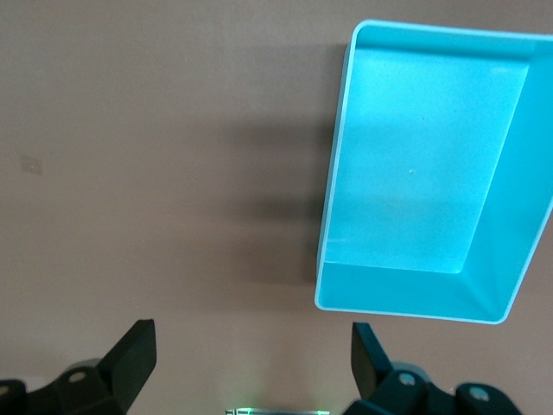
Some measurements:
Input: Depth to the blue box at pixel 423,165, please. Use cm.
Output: Approx. 44.5 cm.
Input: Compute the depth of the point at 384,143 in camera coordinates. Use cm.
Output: Approx. 43.7 cm.
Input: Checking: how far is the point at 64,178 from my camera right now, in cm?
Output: Approx. 47.2 cm.
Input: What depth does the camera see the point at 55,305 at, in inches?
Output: Approx. 21.8 in.
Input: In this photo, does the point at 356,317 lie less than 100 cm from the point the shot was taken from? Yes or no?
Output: Yes.
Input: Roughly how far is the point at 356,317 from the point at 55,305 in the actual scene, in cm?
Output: Approx. 49.8 cm.
